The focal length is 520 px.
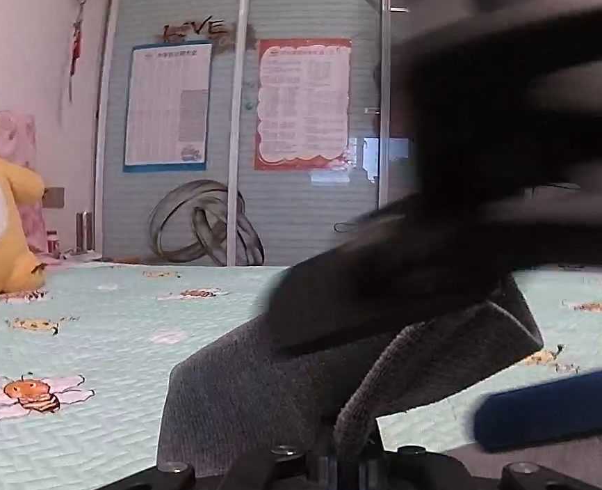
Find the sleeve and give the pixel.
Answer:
(247, 388)

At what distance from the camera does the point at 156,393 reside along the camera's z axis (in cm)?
46.9

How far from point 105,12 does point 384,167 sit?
1.608m

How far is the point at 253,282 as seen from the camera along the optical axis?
3.786ft

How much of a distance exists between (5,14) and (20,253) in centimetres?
108.3

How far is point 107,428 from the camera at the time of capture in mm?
387

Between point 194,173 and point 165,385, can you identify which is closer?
point 165,385

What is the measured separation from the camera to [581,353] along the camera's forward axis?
1.954 ft

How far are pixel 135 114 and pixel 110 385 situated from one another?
6.902 ft

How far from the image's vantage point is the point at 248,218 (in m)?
2.335

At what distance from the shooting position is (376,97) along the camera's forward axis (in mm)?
2229

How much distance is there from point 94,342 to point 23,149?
3.809 feet

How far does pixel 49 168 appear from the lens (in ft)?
6.504

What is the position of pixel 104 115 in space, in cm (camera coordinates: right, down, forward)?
(-96.6, -64.5, 236.3)

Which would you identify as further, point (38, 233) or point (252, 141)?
point (252, 141)

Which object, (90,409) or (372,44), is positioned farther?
(372,44)

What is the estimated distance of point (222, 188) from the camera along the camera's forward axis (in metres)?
2.329

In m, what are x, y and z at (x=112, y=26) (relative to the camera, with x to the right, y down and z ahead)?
(-0.960, -1.116, 2.331)
